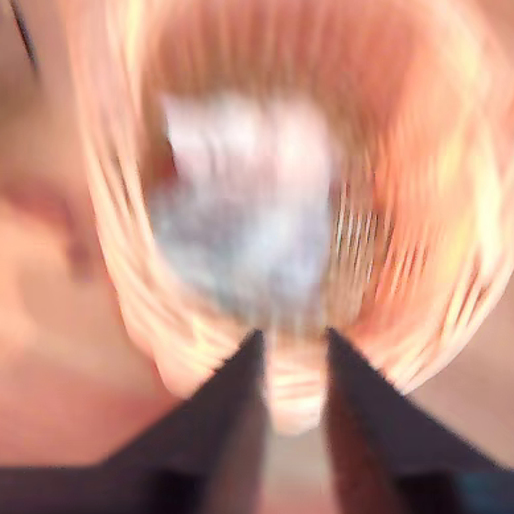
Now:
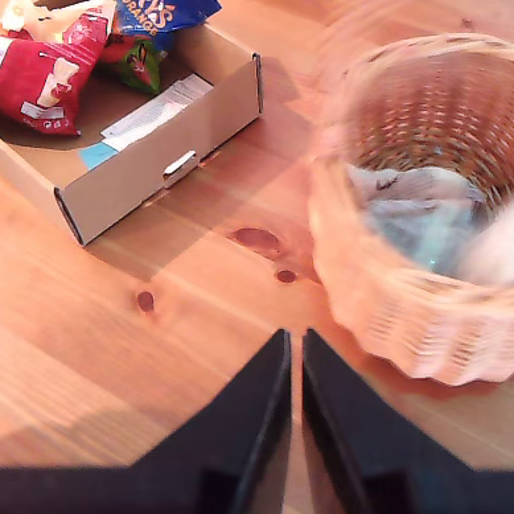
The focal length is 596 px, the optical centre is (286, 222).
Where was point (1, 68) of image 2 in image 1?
out of view
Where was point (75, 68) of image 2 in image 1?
out of view
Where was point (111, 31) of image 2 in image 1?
out of view
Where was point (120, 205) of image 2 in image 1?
out of view
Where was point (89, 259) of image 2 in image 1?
out of view
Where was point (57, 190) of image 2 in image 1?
out of view
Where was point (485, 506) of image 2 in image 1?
on the gripper
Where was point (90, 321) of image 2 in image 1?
out of view
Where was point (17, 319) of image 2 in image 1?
out of view
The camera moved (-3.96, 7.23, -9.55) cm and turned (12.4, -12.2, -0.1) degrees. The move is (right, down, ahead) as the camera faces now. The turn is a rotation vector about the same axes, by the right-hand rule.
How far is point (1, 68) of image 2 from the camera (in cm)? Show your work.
Same point in image 1: out of view, so can't triangulate
Depth ≈ 46.4 cm
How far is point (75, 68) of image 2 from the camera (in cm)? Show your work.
Same point in image 1: out of view, so can't triangulate
Depth ≈ 48.5 cm
